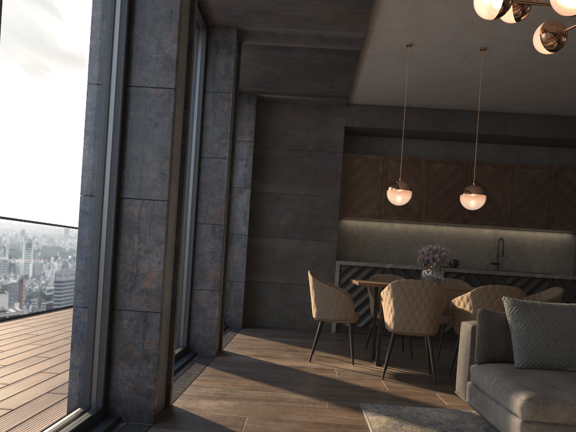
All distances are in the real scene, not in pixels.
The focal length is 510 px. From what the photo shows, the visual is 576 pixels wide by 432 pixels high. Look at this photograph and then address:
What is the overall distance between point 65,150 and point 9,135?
416 mm

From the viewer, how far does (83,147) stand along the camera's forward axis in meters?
2.41

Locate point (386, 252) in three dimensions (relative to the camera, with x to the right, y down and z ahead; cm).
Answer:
(141, 52, 731)

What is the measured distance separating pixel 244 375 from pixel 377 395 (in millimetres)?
1051

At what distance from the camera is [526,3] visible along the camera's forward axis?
2708 millimetres

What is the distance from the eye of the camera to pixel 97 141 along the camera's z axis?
257 cm

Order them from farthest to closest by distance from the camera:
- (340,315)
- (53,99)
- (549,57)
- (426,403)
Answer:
(549,57), (340,315), (426,403), (53,99)

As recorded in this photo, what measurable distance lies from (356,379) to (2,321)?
9.43 feet

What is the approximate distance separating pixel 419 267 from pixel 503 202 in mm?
1484

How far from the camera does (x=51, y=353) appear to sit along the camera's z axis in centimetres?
215

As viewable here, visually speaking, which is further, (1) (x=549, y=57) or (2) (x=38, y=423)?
(1) (x=549, y=57)

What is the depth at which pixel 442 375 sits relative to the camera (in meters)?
4.40

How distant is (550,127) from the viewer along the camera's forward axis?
22.6 ft

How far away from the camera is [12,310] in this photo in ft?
6.10

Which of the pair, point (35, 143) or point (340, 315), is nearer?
point (35, 143)

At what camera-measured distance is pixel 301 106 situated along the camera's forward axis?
7.04 meters

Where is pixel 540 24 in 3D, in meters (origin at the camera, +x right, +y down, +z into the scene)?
(2.14, -1.62, 4.50)

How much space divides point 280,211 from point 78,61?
15.4 ft

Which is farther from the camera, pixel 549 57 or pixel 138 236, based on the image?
pixel 549 57

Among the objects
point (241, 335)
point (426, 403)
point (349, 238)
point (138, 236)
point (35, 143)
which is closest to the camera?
point (35, 143)

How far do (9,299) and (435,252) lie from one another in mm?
3831

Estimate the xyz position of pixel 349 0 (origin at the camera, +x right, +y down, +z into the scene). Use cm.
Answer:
(49, -170, 424)

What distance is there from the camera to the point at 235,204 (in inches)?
260
